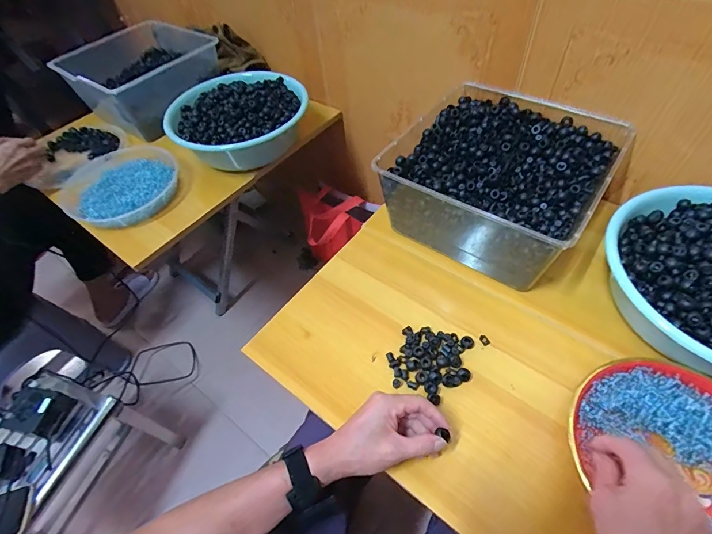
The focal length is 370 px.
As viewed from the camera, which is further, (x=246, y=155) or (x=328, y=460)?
(x=246, y=155)

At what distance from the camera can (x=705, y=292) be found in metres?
0.439

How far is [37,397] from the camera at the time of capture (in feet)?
2.268

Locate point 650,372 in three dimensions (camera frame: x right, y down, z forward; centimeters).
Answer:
(36.2, 12.9, 45.7)

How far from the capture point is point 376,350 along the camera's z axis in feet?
1.742

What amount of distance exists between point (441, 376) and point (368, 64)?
72.1 cm

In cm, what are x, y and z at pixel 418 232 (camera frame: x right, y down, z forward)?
(10.4, -5.6, 61.5)

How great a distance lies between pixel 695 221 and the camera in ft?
1.624

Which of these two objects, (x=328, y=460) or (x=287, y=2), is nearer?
(x=328, y=460)

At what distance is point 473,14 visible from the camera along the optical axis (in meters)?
0.588

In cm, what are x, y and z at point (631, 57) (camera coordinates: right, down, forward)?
(37.5, -28.5, 50.6)

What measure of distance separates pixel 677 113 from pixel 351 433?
2.017 ft

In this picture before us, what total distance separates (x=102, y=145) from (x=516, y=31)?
0.929m

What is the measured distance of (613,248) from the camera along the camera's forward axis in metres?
0.497

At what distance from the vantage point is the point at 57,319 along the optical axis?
3.358 feet

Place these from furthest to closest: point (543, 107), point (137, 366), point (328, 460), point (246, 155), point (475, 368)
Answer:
point (137, 366), point (246, 155), point (543, 107), point (475, 368), point (328, 460)

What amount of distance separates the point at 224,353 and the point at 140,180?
20.76 inches

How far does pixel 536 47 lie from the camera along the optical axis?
1.873ft

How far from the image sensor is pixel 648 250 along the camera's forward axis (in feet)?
1.618

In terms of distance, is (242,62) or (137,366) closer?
(242,62)

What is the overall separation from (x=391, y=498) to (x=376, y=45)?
99.2 cm

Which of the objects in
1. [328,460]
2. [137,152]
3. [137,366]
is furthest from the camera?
[137,366]

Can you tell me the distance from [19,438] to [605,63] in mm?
1162
